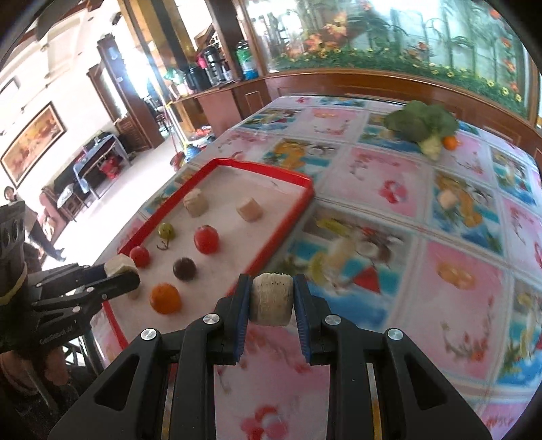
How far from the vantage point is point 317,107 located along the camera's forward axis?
437mm

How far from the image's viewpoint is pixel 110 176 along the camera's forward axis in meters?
2.949

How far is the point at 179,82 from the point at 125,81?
2.049 m

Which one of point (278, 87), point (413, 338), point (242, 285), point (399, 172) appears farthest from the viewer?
point (278, 87)

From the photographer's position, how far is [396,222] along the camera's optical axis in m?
0.203

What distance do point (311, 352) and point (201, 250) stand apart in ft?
0.640

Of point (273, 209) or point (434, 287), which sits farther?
point (273, 209)

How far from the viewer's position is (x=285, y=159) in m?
0.336

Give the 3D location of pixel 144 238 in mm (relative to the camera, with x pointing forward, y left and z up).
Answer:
(284, 195, -19)

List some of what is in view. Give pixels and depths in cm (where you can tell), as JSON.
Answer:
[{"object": "dark round fruit", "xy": [185, 267], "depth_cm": 21.5}, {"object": "tablecloth", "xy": [389, 189], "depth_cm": 23.6}, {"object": "small orange fruit", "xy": [449, 142]}]

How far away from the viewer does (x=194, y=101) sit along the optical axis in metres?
1.746

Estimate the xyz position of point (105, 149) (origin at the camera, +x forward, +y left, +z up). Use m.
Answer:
(2.425, 2.630, 1.229)

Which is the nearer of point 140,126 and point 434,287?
point 434,287

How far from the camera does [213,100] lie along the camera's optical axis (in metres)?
1.330

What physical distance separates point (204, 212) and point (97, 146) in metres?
3.574

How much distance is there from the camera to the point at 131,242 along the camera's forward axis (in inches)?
10.57

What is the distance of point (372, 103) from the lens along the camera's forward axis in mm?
384

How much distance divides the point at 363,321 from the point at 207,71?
6.102 feet
